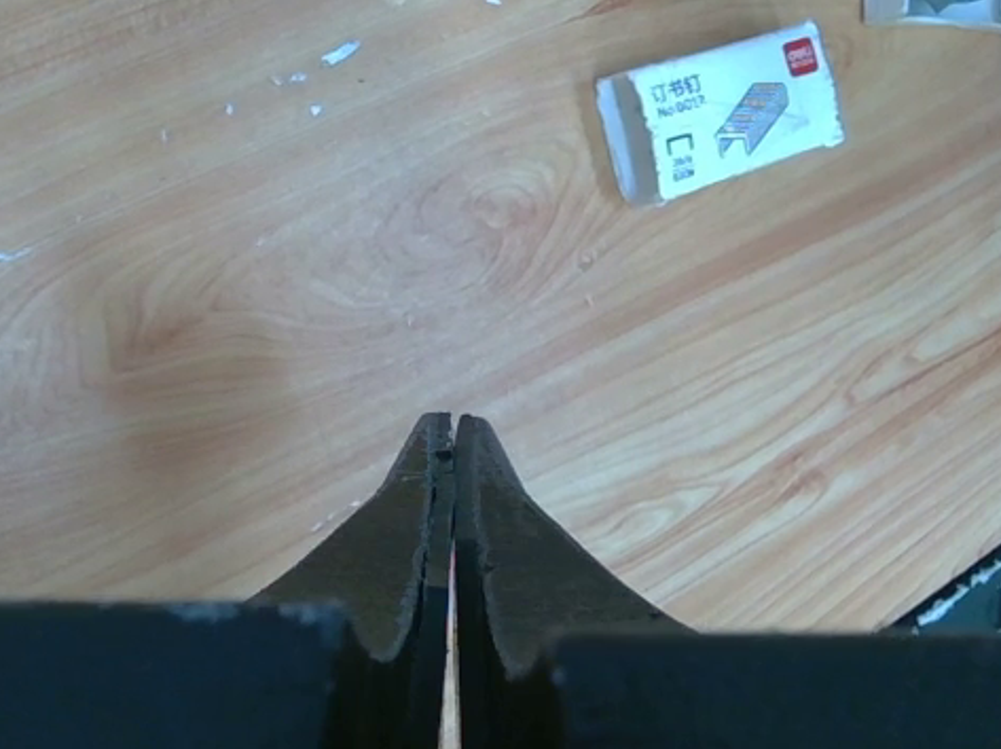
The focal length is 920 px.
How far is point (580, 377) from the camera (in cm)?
22.7
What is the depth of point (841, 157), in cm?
25.0
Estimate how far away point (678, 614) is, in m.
0.247
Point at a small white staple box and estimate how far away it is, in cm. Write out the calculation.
Pixel: (722, 111)
Edge pixels: (610, 146), (834, 85)
Size in pixels = sqrt((834 - 610)^2 + (146 - 85)^2) = 232 px
True size ≈ 5.6 cm
Depth = focal length * true size / size in pixels = 920 * 5.6 / 232 = 22.2 cm
